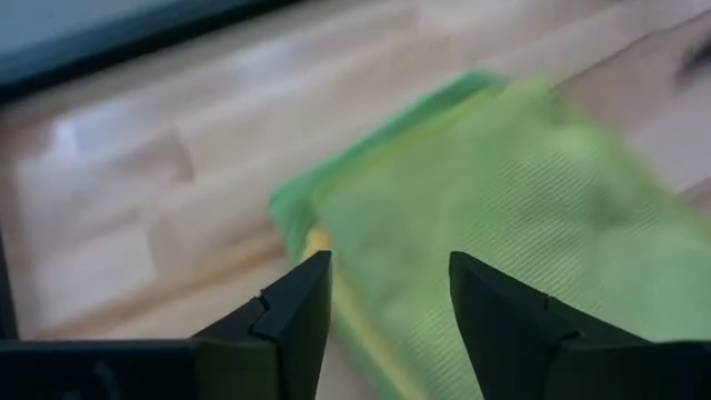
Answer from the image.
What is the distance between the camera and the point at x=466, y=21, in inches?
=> Close to 9.8in.
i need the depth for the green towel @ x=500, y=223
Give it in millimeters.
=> Approximately 152mm.
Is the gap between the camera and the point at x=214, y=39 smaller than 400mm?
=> Yes.
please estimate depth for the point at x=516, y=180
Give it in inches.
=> About 6.1in from the camera.
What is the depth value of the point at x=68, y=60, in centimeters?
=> That's 22.0cm.
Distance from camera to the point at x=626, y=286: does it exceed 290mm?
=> No.
